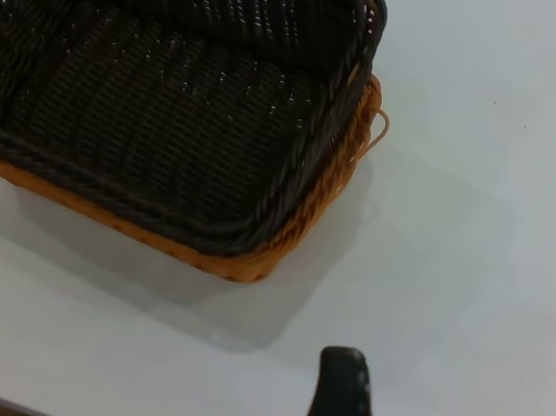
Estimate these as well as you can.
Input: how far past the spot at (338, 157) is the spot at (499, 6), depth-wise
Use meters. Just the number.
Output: 0.218
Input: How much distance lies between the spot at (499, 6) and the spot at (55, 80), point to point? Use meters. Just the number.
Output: 0.425
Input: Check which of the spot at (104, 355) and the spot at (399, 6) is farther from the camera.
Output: spot at (399, 6)
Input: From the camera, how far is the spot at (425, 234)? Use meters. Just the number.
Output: 0.568
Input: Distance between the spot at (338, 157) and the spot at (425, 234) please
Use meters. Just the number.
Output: 0.118
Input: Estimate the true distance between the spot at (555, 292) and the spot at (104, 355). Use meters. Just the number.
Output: 0.330
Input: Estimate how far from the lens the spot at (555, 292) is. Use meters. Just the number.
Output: 0.542
